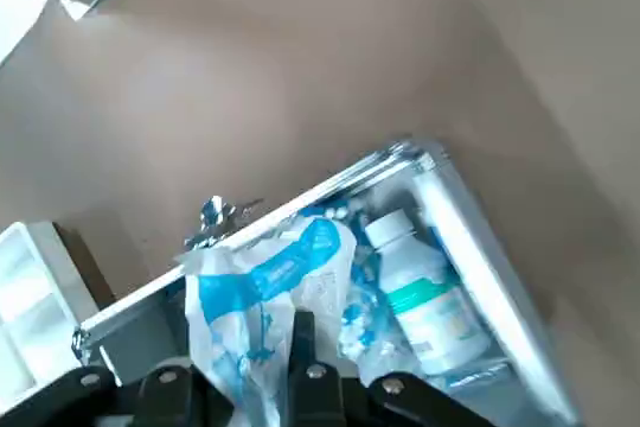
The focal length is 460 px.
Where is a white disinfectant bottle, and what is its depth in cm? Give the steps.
Pixel: (421, 285)
Edge pixels: (385, 216), (461, 364)
Apparent size = √((461 − 385)² + (364 − 216)²) = 166 px
True size ≈ 9.7 cm
Distance from the camera = focal length × true size / apparent size = 460 × 9.7 / 166 = 26.9 cm
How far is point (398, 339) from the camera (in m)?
0.299
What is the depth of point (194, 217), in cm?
38.8
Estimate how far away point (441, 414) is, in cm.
9.2
